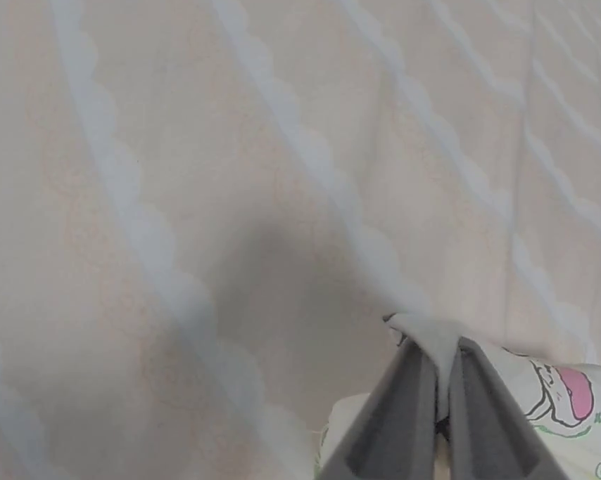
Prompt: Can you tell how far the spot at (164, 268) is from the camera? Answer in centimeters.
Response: 14.3cm

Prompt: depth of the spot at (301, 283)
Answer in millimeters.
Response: 154mm

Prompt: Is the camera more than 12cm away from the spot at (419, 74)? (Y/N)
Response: Y

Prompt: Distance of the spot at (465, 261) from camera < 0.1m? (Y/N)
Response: N

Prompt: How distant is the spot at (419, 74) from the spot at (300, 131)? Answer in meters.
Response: 0.089m

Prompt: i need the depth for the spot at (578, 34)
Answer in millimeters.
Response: 273mm

